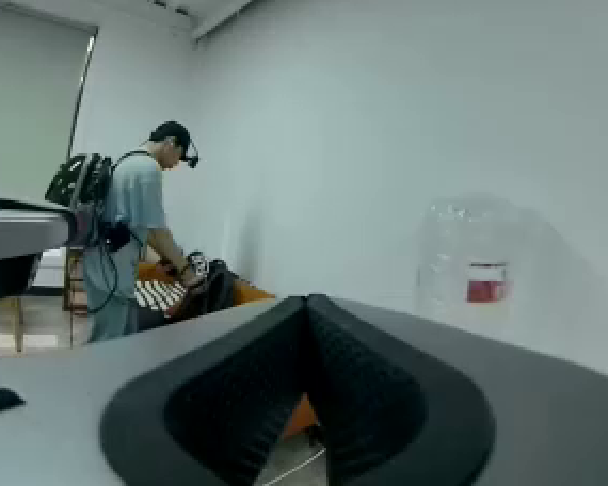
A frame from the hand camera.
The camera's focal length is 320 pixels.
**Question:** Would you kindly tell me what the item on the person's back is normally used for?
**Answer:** It looks like a backpack, which is normally used for carrying things on one's back.

**Question:** I'm trying to tell which is farther from the camera, pixel (x=389, y=82) or pixel (x=195, y=195).
**Answer:** Pixel (x=195, y=195) is deeper.

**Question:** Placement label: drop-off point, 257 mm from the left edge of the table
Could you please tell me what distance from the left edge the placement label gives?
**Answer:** 257 mm

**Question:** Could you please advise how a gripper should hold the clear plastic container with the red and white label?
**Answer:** Gently, to avoid crushing it

**Question:** Report the depth value at pixel (x=427, y=203). A rough figure will do.
**Answer:** Estimated at 1.10 m.

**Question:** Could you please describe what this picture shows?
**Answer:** A person in a cap and light blue clothes leans over a dark item on an orange piece of furniture in a white-walled room, with dark gripper jaws in the foreground and a clear plastic container to the right.

**Question:** Estimate the distance from the camera to the bottle at (x=474, y=258). A rough figure will do.
**Answer:** About 0.72 m from the camera.

**Question:** Determine whether pixel (x=417, y=156) is positioned at a distance of less than 2 m from the camera.
**Answer:** yes

